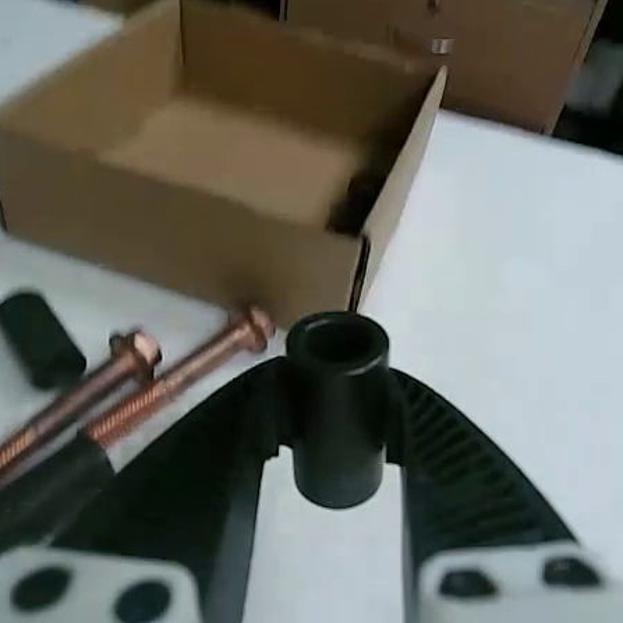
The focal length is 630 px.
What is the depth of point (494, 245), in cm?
32.7
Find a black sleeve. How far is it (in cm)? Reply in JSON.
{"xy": [340, 374], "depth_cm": 11.3}
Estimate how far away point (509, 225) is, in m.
0.34
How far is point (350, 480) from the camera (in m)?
0.13
